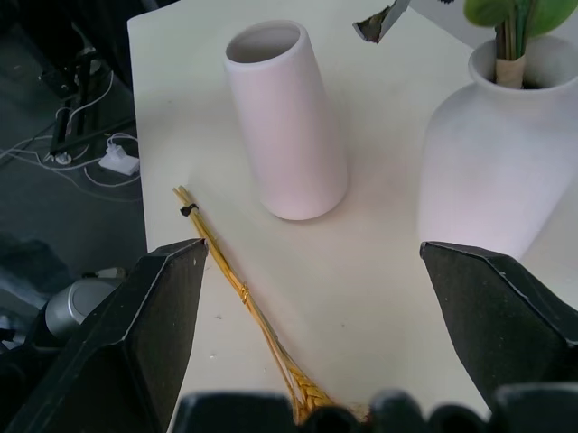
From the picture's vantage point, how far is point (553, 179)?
0.17 m

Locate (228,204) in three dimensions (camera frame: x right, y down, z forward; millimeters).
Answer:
(-52, -11, 334)

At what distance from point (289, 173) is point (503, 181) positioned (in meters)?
0.14

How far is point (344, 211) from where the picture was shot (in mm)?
303

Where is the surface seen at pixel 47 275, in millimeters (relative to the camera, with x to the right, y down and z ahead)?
(-725, 184, 1082)

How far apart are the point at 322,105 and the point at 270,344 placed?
0.17 m

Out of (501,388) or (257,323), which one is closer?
(501,388)

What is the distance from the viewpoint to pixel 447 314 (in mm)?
89

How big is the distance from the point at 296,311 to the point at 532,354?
0.20 m

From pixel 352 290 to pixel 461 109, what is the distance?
141 millimetres

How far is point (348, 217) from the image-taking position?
0.30 metres

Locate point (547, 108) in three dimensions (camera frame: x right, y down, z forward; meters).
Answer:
(0.114, -0.046, 0.152)

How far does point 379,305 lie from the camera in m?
0.25

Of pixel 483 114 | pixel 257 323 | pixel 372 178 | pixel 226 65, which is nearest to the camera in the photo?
pixel 483 114

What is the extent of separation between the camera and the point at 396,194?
0.30 metres

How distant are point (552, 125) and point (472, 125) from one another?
0.104 ft

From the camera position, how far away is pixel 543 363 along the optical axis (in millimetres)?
60

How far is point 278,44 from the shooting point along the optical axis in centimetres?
23.8

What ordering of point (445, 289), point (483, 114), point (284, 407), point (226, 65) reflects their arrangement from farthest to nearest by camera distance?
point (226, 65), point (483, 114), point (445, 289), point (284, 407)

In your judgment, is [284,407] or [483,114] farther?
[483,114]

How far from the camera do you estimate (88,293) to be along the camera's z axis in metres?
0.44

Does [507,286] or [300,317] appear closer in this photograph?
[507,286]

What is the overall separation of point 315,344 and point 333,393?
33 mm
